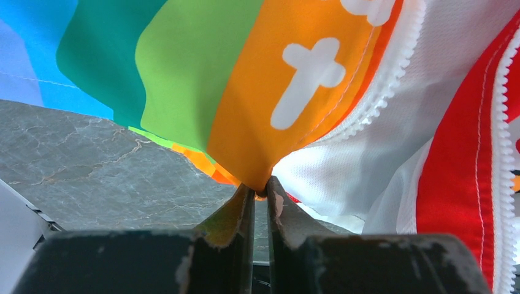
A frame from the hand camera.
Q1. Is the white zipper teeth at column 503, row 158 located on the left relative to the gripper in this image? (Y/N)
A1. N

